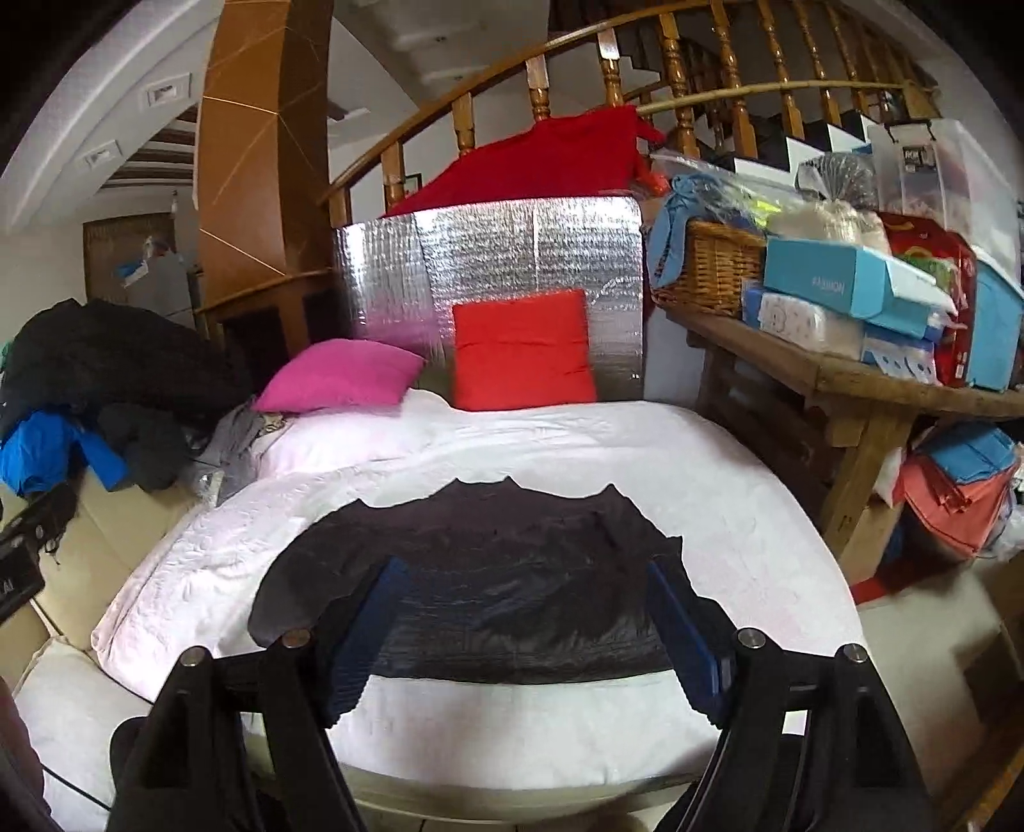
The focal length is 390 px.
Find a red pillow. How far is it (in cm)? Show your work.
Position in the image: (520, 353)
Edge pixels: (455, 358), (588, 345)
Span in the image = √((588 - 455)² + (358 - 345)²) = 134 px
Real span ≈ 39.4 cm
Distance = focal length × real span / span in the image = 390 × 39.4 / 134 = 114.7 cm
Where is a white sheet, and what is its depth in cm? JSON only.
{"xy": [755, 553], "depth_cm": 47.7}
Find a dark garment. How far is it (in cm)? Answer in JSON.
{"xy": [528, 585], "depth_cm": 45.8}
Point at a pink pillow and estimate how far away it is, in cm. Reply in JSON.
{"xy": [332, 374], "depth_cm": 85.2}
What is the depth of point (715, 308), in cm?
76.0
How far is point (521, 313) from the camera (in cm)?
113.6
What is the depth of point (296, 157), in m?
0.855
